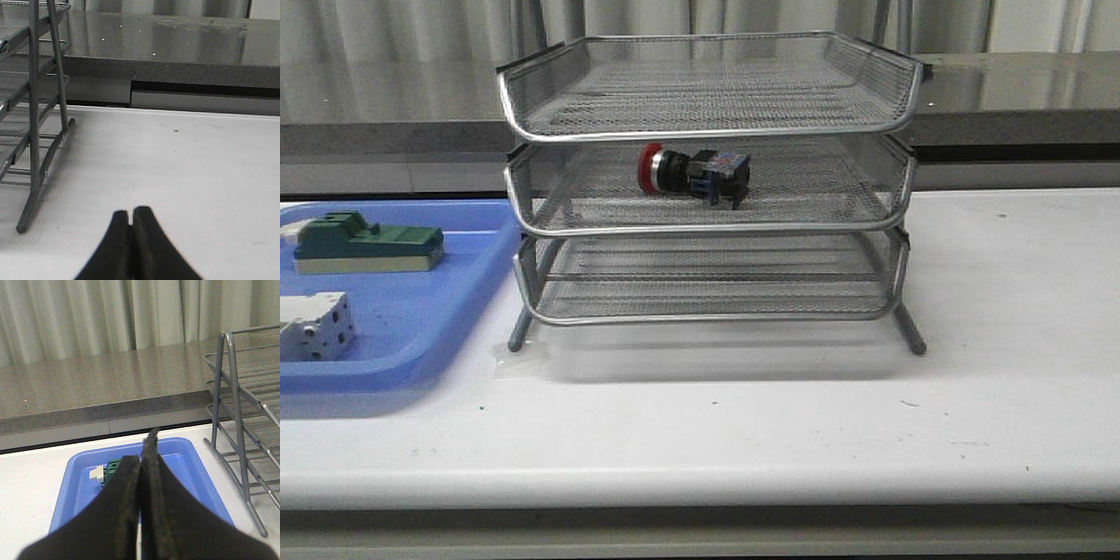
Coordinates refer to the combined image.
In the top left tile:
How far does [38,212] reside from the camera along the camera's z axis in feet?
1.352

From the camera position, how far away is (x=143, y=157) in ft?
1.755

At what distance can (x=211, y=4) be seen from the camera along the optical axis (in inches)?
46.68

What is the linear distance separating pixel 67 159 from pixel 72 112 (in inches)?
6.56

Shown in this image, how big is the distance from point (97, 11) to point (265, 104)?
2.370ft

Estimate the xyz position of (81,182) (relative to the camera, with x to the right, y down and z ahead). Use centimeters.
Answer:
(-7.4, 5.4, 46.9)

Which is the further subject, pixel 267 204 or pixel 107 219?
pixel 267 204

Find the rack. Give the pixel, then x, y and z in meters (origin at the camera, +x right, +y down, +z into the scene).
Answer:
(36, 98), at (-0.112, -0.045, 0.401)

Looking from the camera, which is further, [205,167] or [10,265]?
[205,167]

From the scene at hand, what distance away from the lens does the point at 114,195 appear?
0.449 meters

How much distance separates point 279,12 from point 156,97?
682 mm

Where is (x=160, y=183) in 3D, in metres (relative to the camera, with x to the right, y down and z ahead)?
(0.027, 0.056, 0.478)

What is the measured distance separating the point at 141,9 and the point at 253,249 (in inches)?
38.63

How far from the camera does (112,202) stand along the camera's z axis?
438mm

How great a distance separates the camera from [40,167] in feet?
1.503

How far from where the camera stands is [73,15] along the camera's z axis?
3.597ft

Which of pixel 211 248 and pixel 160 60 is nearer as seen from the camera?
pixel 211 248

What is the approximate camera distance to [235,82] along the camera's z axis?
662 millimetres
